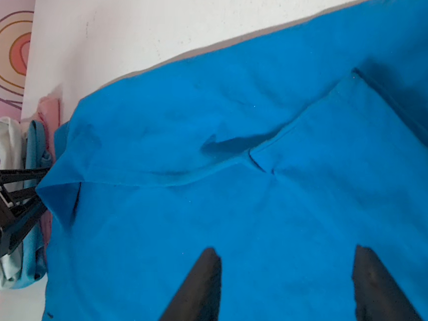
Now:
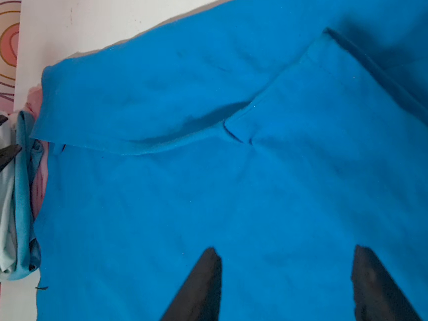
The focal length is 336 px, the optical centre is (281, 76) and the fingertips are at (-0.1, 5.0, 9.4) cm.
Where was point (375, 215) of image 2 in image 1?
[396, 244]
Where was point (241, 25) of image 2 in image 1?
[264, 61]
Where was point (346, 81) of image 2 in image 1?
[371, 117]
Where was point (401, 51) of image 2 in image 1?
[417, 92]
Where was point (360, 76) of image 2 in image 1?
[385, 113]
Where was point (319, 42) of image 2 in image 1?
[347, 80]
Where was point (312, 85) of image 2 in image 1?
[338, 118]
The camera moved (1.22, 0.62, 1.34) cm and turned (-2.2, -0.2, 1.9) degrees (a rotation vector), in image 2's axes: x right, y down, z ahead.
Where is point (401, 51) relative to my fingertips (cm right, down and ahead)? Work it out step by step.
In image 1: (417, 92)
Lens distortion: small, but non-square pixels can throw off triangulation
Estimated depth ~ 14.1 cm
Right of the camera = (x - centre x) * depth / focal length = (401 - 281) * 14.1 / 336 = 5.0 cm
Down from the camera = (y - centre y) * depth / focal length = (51 - 76) * 14.1 / 336 = -1.0 cm
Offset = (right, down, depth) - fingertips = (5.0, -1.0, 14.1) - (-0.1, 5.0, 9.4) = (5.1, -6.0, 4.7) cm
Would closing now pinch that exact spot? no
